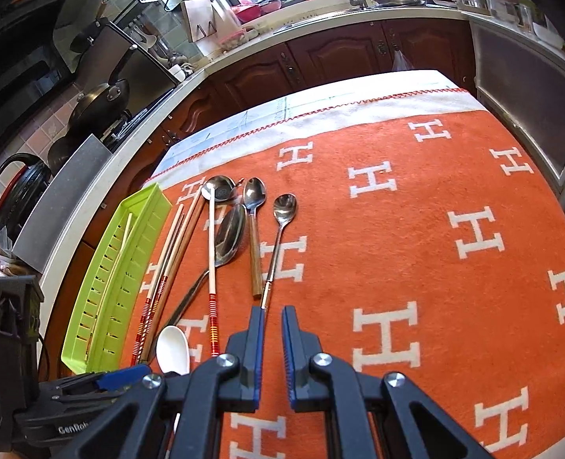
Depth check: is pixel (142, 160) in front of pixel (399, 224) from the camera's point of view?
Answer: No.
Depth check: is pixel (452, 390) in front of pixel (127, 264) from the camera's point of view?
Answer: Yes.
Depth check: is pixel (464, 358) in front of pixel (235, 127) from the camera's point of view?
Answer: Yes.
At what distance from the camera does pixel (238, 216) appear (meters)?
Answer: 0.23
